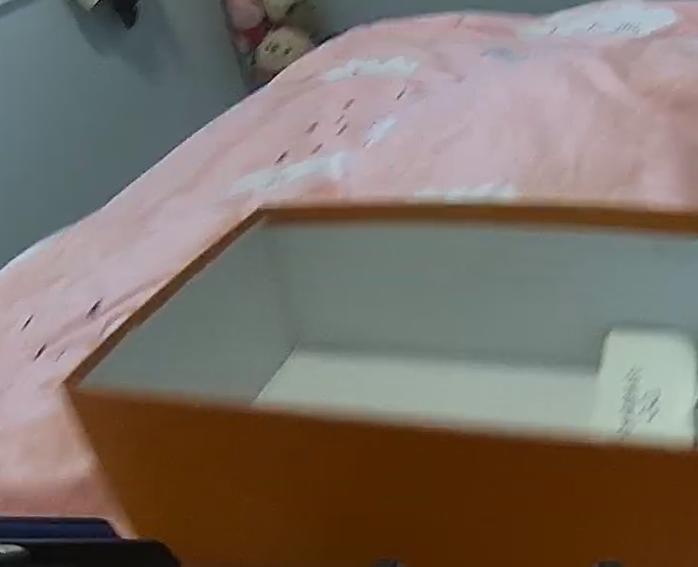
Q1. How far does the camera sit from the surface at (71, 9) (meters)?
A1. 1.746 meters

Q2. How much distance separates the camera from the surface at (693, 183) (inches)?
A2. 20.2 inches

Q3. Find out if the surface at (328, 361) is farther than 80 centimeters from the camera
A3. no

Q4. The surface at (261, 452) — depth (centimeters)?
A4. 29.5 centimeters

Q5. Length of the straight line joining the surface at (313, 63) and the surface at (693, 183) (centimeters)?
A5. 84.8 centimeters

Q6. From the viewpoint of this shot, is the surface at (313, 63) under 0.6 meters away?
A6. no

